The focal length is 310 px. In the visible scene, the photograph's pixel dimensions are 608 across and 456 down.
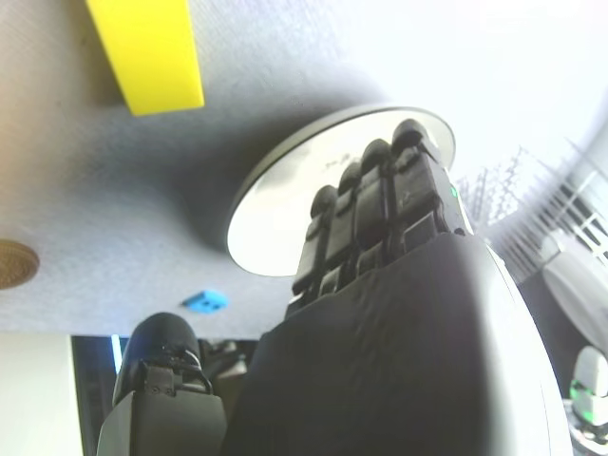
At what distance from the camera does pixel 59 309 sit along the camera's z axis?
23.9cm

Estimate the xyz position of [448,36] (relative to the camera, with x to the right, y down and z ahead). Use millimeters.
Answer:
(75, -125, 188)

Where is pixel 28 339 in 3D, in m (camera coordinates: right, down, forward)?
(-0.434, 0.142, 0.446)

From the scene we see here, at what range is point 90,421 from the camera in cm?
44.3

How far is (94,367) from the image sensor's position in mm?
491

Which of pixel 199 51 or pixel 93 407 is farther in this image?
pixel 93 407

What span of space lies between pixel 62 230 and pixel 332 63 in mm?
180

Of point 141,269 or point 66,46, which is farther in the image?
point 141,269

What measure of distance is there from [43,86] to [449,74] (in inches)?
8.84

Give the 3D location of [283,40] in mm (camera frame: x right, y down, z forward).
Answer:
(-20, -95, 146)

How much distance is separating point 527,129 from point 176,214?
0.355 meters

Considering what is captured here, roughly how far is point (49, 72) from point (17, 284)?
14.2 cm

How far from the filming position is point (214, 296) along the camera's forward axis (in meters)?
0.331

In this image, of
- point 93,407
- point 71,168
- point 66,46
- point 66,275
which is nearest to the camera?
point 66,46

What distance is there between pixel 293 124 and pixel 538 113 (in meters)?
0.273

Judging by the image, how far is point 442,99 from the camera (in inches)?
9.12

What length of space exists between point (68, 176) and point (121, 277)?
0.366 ft

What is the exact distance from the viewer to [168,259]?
0.819 feet

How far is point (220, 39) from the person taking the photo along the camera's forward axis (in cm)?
13.4

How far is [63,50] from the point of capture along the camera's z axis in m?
0.111

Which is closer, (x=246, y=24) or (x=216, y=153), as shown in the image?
(x=246, y=24)

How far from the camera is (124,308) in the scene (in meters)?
0.282

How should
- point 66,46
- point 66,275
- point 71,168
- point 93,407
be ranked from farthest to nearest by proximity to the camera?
point 93,407 → point 66,275 → point 71,168 → point 66,46
